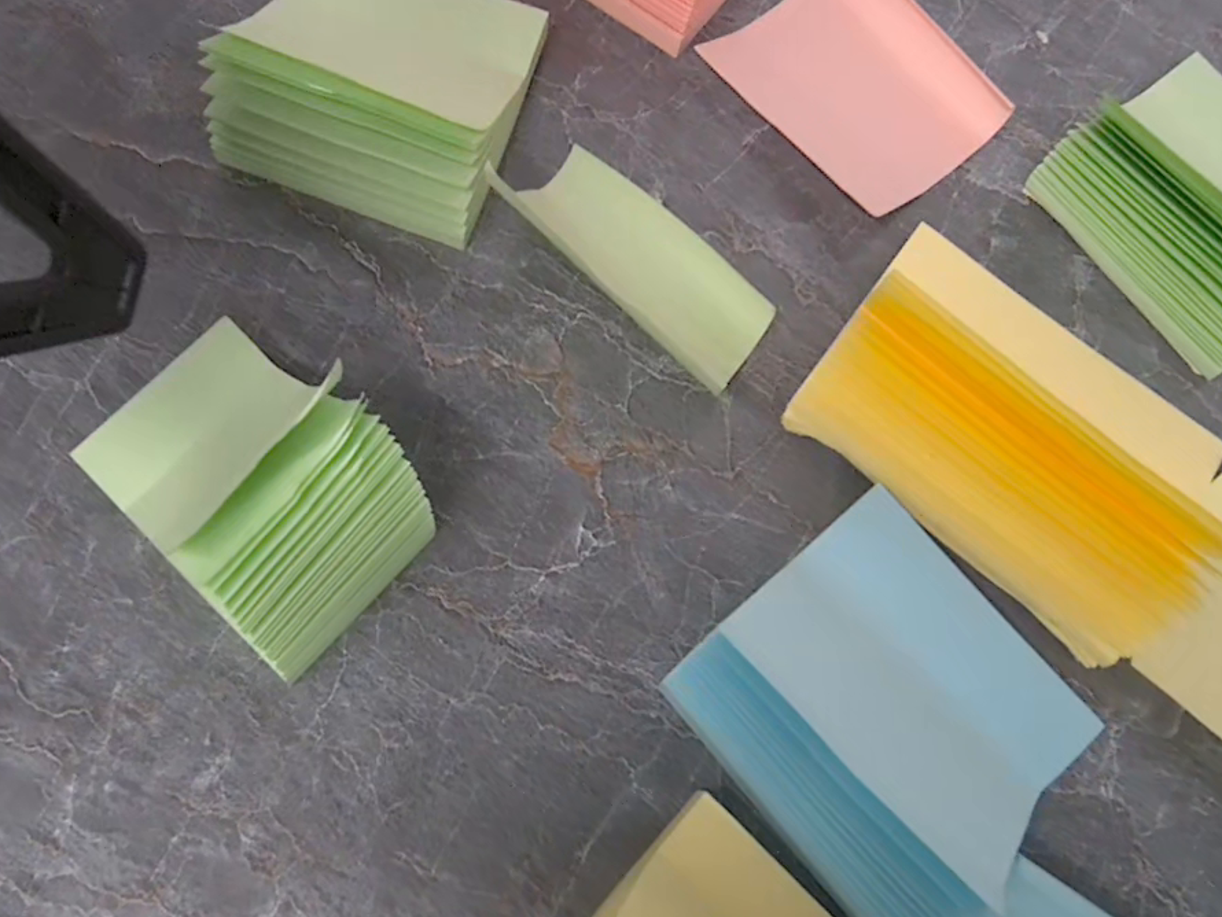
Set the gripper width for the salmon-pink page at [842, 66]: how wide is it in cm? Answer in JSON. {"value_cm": 7.7}
